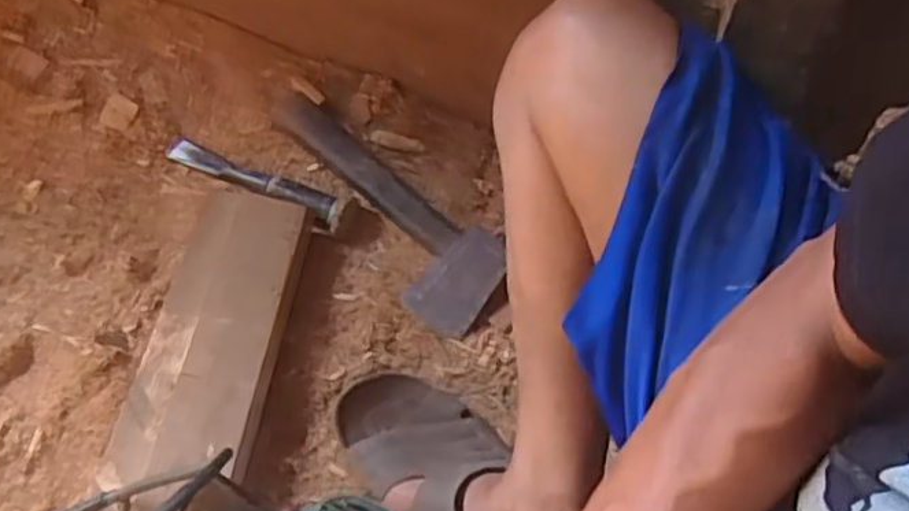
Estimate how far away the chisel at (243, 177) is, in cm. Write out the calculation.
Edges: (171, 144), (340, 215)
Real span ~ 20.4 cm
Apparent span = sqrt((340 - 171)**2 + (215 - 144)**2) = 183 px
Focal length ~ 810 px
Depth = focal length * real span / apparent span = 810 * 20.4 / 183 = 90.3 cm
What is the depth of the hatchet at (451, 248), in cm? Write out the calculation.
Edges: (271, 112), (503, 282)
Real span ~ 31.1 cm
Apparent span = sqrt((503 - 271)**2 + (282 - 112)**2) = 288 px
Depth = focal length * real span / apparent span = 810 * 31.1 / 288 = 87.5 cm
